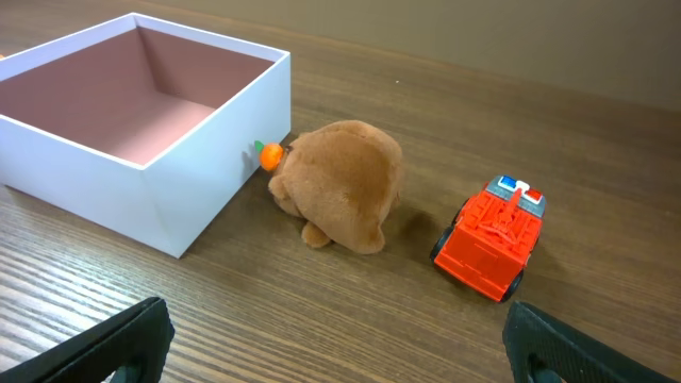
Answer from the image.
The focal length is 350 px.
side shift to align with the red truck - right by 95 mm
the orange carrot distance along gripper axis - 199 mm
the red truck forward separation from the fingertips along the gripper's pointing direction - 114 mm
